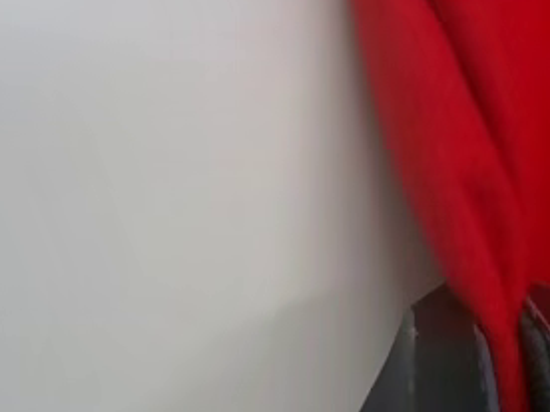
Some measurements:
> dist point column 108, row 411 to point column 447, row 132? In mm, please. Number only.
48
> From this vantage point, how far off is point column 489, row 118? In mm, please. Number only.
91
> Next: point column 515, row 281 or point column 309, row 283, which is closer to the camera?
point column 515, row 281
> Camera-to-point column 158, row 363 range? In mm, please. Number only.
91
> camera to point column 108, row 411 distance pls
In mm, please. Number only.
88
